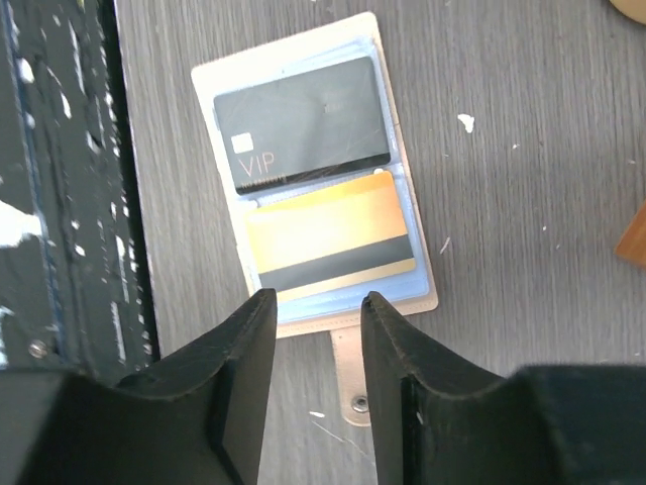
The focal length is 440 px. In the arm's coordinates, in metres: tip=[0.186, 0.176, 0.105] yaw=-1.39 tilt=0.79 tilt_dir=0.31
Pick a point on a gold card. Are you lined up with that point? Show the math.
Gold card: pixel (328, 236)
Where the gripper would land if lowered straight down: (340, 266)
Error right in the image ≈ -0.006 m
Error up in the image ≈ 0.015 m
Image right, in the arm's axes = (cos(yaw), sin(yaw)) = (cos(-1.39), sin(-1.39)) = (0.180, -0.984)
Image up, in the arm's axes = (-sin(yaw), cos(yaw)) = (0.984, 0.180)
Move = error right × image right + error up × image up = -0.006 × (0.180, -0.984) + 0.015 × (0.984, 0.180) = (0.014, 0.009) m
Goal = tip + move = (0.186, 0.176) + (0.014, 0.009) = (0.200, 0.185) m
Distance to move = √(0.014² + 0.009²) = 0.017 m
Lined up (within 0.02 m)? 0.017 < 0.02, so yes
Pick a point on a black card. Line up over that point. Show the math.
Black card: pixel (302, 125)
Where the gripper would land if lowered straight down: (340, 266)
Error right in the image ≈ -0.019 m
Error up in the image ≈ 0.074 m
Image right, in the arm's axes = (cos(yaw), sin(yaw)) = (cos(-1.39), sin(-1.39)) = (0.180, -0.984)
Image up, in the arm's axes = (-sin(yaw), cos(yaw)) = (0.984, 0.180)
Move = error right × image right + error up × image up = -0.019 × (0.180, -0.984) + 0.074 × (0.984, 0.180) = (0.069, 0.032) m
Goal = tip + move = (0.186, 0.176) + (0.069, 0.032) = (0.255, 0.208) m
Distance to move = √(0.069² + 0.032²) = 0.076 m
Lined up already (within 0.02 m)? 0.076 ≥ 0.02, so no
